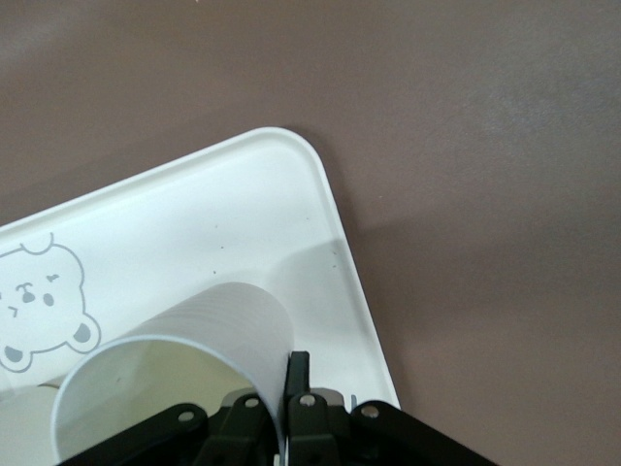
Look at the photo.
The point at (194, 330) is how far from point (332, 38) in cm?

In the real scene, point (332, 38) and the point at (194, 330) are separated by 18.2 centimeters, point to point.

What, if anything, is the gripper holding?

The gripper is holding a white cup by its side.

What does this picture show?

A black gripper holds a white cup over a white tray with a cartoon bear design, which sits on a brown surface.

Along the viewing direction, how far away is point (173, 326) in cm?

The estimated depth of point (173, 326) from the camera is 11.6 centimeters.

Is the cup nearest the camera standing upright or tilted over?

It is tilted over, with its open end facing toward the camera.

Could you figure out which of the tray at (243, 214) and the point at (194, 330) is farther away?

Between the tray at (243, 214) and the point at (194, 330), the object deeper in the scene is the tray.

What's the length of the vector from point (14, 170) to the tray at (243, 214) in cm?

Straight-line distance, point (14, 170) to the tray at (243, 214): 17.2 centimeters.

